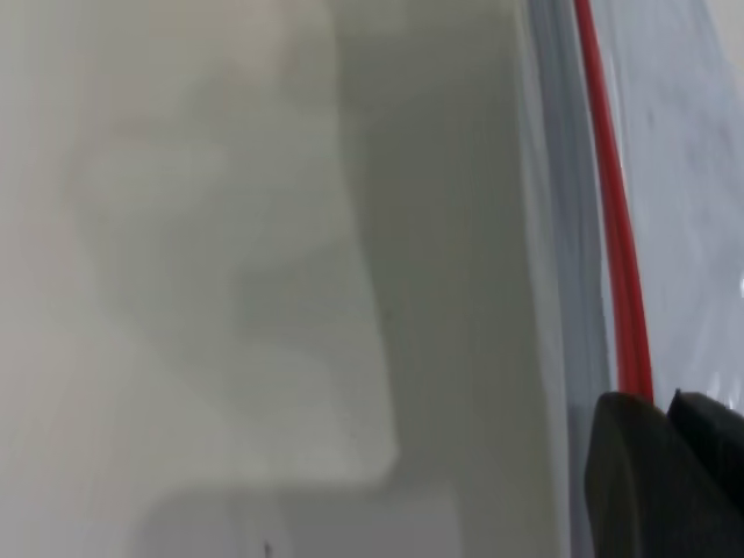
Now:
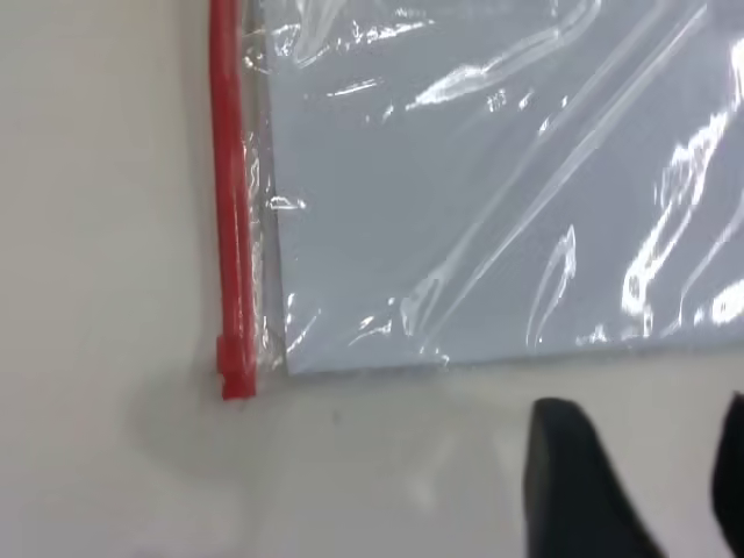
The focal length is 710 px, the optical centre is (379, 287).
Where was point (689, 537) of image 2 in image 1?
out of view
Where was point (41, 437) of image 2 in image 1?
out of view
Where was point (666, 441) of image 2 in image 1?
out of view
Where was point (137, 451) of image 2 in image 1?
out of view
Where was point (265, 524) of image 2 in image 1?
out of view
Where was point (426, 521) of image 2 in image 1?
out of view
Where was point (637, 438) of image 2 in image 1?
out of view
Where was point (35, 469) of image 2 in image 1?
out of view
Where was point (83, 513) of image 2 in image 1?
out of view
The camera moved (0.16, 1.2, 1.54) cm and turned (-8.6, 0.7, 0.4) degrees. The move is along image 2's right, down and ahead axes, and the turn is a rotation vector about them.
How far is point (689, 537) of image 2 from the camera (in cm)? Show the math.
Match in image 1: out of view, so can't triangulate
Depth by eye ≈ 22.4 cm
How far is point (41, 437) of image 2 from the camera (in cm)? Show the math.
Match in image 1: out of view, so can't triangulate
Depth by eye ≈ 19.5 cm
